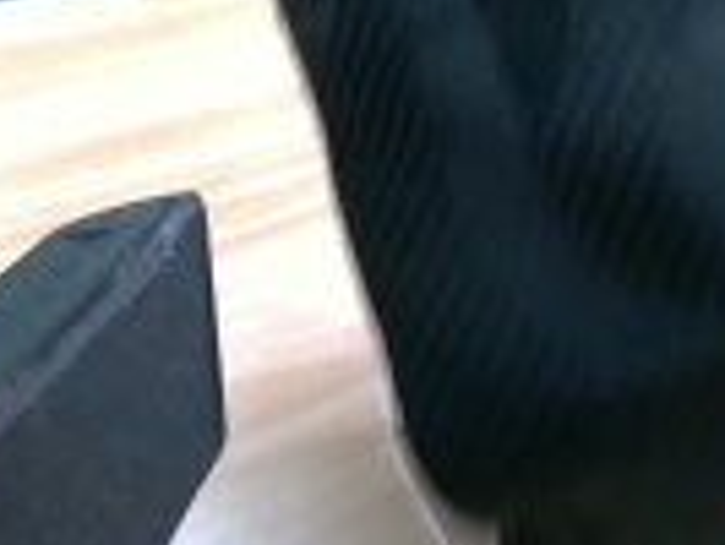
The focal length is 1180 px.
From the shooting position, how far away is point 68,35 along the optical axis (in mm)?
404

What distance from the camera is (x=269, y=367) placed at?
329 mm

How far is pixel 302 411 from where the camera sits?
321mm

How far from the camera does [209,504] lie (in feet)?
1.001

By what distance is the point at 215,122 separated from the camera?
38.3 cm
